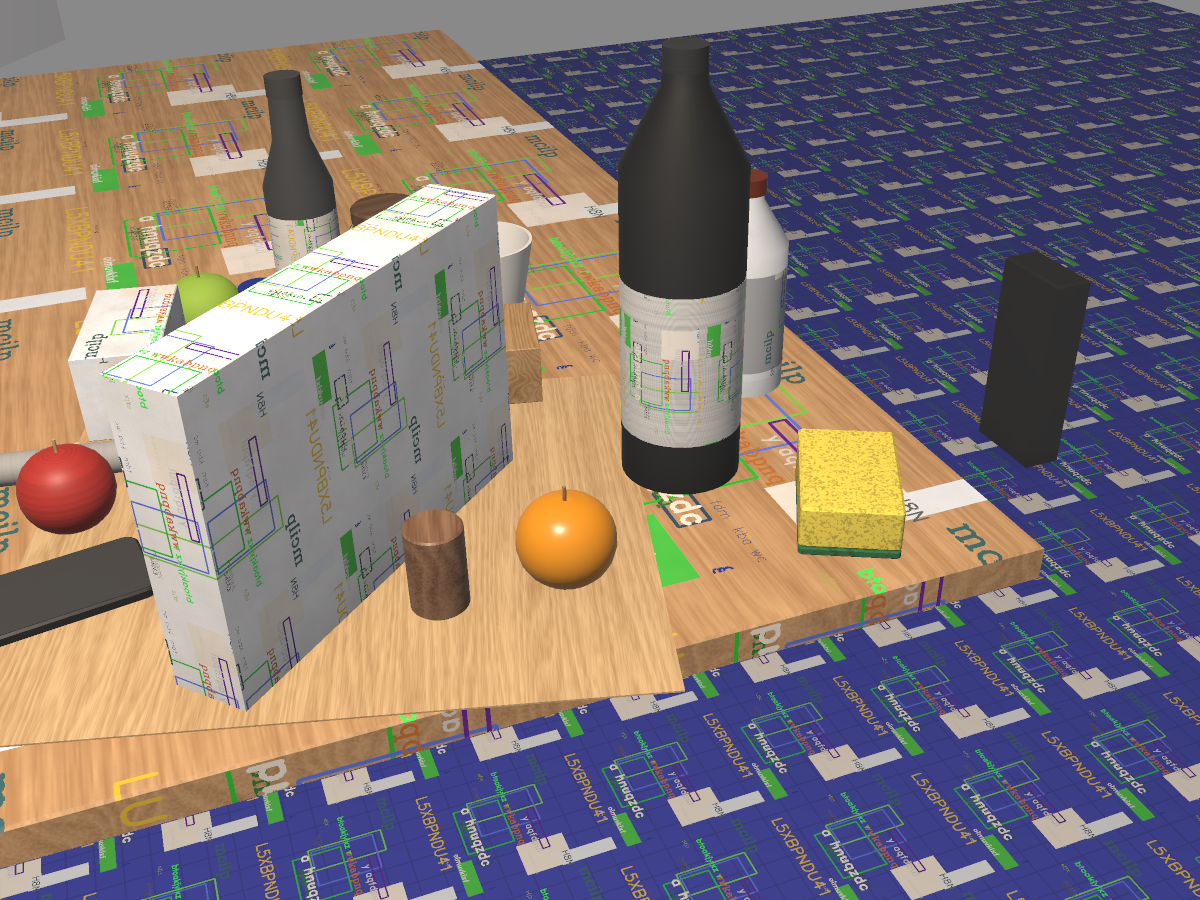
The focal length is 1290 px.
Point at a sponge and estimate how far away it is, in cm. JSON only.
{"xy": [849, 494], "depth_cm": 86.8}
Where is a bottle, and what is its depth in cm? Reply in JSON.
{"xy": [682, 282], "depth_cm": 85.1}
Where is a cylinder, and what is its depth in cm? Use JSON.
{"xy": [436, 564], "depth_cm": 79.8}
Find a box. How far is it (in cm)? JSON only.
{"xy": [313, 435], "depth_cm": 75.1}
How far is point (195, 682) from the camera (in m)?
0.763
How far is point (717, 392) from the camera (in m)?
0.902
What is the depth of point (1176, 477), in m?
2.574
